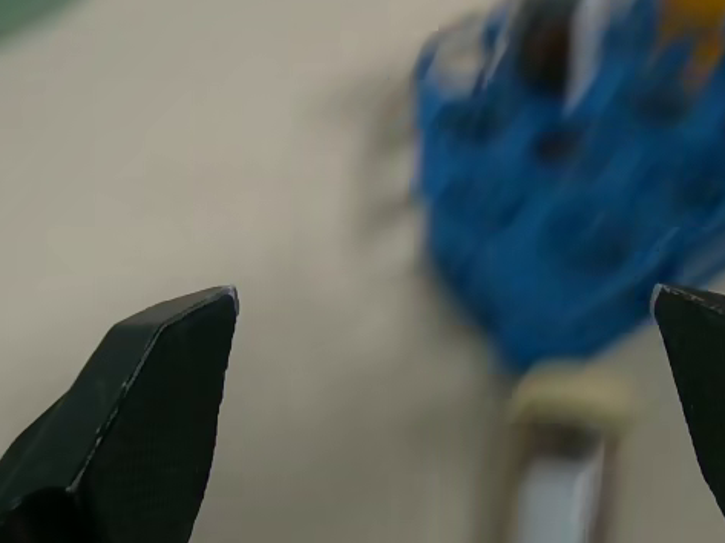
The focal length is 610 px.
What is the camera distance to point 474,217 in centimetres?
19.7

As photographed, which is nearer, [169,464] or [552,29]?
[169,464]

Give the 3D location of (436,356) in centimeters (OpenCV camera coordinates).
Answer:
(2.6, 3.0, 21.6)

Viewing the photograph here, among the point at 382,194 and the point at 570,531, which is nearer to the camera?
the point at 570,531

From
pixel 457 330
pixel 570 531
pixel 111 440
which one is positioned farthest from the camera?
pixel 457 330

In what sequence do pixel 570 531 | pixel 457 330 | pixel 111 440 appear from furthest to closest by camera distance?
1. pixel 457 330
2. pixel 570 531
3. pixel 111 440

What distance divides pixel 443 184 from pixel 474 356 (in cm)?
6.1

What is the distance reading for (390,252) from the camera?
0.802ft

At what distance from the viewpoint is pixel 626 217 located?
186 millimetres

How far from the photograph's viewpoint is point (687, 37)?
0.219 metres

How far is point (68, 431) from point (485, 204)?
15.7 centimetres

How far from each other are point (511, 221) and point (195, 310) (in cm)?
12.9

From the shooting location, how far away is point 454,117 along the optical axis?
221 millimetres

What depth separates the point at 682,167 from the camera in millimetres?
191

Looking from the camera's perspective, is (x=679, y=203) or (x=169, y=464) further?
(x=679, y=203)

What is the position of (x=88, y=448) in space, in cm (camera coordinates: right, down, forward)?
(-2.7, 1.7, 6.1)

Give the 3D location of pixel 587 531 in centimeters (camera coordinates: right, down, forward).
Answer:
(6.3, 7.3, 16.9)

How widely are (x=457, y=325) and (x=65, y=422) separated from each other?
17.0 centimetres

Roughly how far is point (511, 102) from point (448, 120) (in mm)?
24

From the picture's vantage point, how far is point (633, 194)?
0.190 metres

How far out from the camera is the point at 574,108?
0.698 feet

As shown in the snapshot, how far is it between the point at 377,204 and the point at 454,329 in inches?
2.63

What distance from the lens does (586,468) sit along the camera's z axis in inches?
7.07
